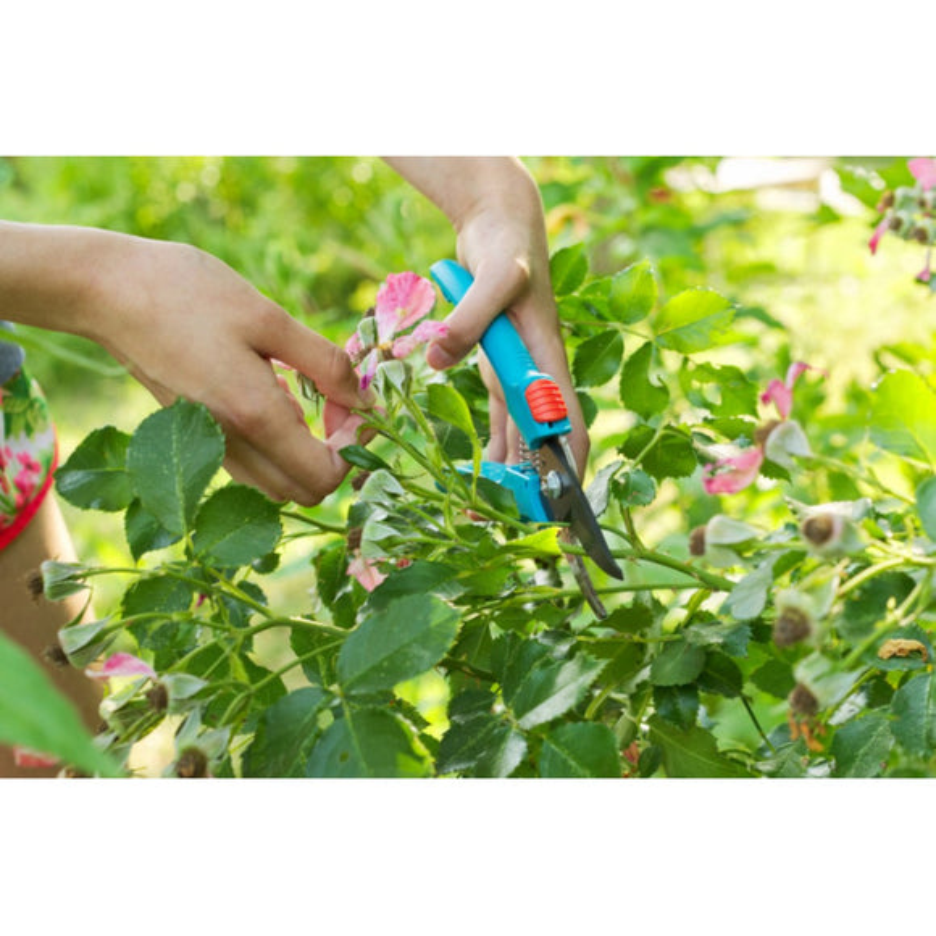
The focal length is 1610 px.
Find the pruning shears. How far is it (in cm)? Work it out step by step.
Position in the image: (541, 441)
Endpoints: (451, 260), (605, 615)
Size in the image = sqrt((605 - 451)^2 + (615 - 260)^2) = 387 px
Physical size ≈ 18.5 cm
Depth = focal length * physical size / size in the image = 1610 * 18.5 / 387 = 77.0 cm
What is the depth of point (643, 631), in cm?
72.0
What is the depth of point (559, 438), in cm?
76.6
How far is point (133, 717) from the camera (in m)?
0.652
